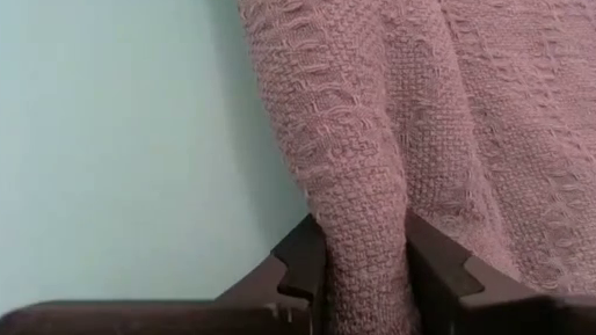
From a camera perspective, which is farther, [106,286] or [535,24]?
[535,24]

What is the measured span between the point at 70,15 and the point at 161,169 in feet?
0.180

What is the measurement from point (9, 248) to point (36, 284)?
0.012m

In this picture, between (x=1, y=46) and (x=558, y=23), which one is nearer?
(x=1, y=46)

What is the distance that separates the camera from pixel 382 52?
0.110 meters

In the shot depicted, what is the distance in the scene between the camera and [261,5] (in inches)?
3.87

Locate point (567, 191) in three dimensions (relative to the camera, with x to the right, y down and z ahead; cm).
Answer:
(10.1, 0.9, 13.5)

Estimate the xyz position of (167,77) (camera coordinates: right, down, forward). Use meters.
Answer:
(-0.039, -0.027, 0.113)

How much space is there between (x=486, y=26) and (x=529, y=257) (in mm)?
91

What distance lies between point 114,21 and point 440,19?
0.340ft

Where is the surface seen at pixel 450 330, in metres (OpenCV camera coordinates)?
(0.027, 0.028, 0.064)

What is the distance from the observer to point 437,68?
0.383 feet

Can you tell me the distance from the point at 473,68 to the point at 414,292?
0.321 ft

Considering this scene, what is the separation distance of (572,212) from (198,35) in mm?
146

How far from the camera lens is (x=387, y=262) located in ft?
0.265

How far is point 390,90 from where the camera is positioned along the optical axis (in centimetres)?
11.4

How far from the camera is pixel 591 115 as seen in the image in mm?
149

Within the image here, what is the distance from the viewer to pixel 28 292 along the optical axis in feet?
0.314

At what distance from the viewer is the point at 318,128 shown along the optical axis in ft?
0.296

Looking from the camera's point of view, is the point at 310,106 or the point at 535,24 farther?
the point at 535,24

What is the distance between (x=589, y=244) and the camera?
0.431 ft
